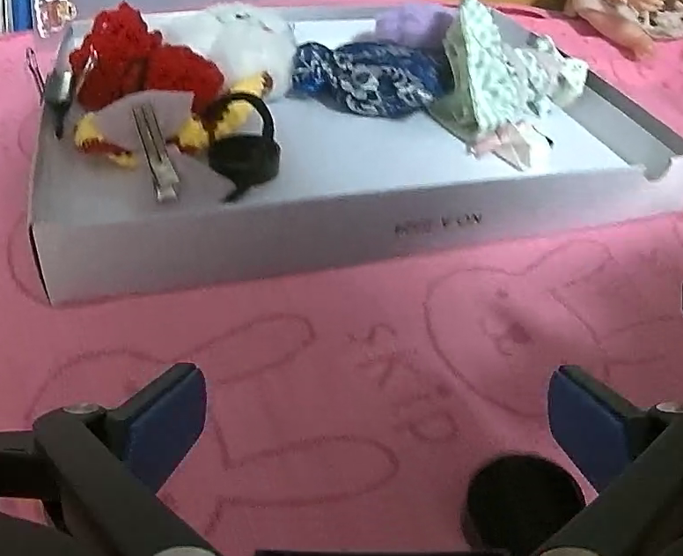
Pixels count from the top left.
Prompt: If I'm looking through this camera, how far away is the white tray located at (349, 224)?
Response: Maybe 23.8 centimeters.

Prompt: Is the surface at (222, 440) nearer to the camera than the surface at (183, 48), or the other way round?
Response: That's the surface at (222, 440).

Prompt: At what distance from the camera does the surface at (128, 269) appear?
Response: It's roughly 22.4 centimeters from the lens.

Prompt: Estimate the distance from the camera to the surface at (463, 227).
Response: I'd say 25.8 centimeters.

Prompt: How much distance lies between the surface at (183, 48) and the white tray located at (349, 224), point to point?
Response: About 15.5 centimeters.

Prompt: In this picture, how far from the camera is the surface at (8, 289)?
Response: The camera is 22.8 centimeters from the surface at (8, 289).

